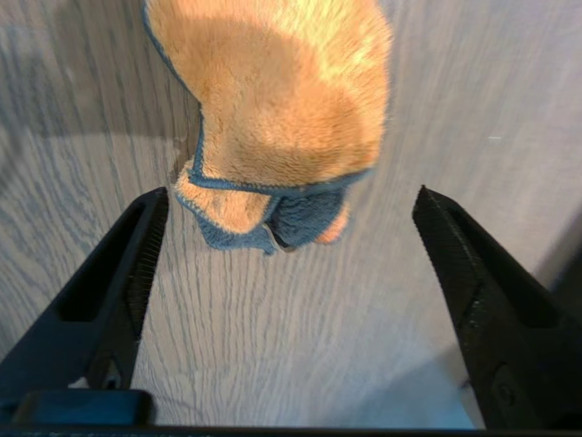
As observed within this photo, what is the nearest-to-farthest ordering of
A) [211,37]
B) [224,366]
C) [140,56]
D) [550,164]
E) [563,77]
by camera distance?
[211,37], [140,56], [563,77], [550,164], [224,366]

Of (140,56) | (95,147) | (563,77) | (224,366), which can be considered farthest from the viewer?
(224,366)

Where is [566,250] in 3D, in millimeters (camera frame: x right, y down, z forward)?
(232, 27, 341)

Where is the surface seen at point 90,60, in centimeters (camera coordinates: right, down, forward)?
(-8.8, -6.9, 16.1)

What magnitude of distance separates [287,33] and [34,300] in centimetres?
22.9

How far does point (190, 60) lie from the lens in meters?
0.152

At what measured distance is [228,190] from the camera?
0.181m

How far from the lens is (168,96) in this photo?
0.181 metres

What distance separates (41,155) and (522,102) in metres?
0.256

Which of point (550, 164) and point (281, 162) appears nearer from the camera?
point (281, 162)

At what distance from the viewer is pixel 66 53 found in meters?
0.157

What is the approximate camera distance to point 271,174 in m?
0.168

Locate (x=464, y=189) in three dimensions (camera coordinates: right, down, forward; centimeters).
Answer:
(11.2, -1.9, 26.1)

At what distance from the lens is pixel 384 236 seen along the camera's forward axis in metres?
0.291

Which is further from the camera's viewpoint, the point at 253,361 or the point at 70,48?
the point at 253,361

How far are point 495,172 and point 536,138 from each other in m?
0.029

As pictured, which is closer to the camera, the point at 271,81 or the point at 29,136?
the point at 271,81

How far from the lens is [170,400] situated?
368 mm

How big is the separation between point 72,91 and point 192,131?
5.7cm

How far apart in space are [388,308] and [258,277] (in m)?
0.140

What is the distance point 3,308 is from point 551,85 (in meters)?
0.354

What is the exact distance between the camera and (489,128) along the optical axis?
9.06 inches

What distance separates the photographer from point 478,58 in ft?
0.652
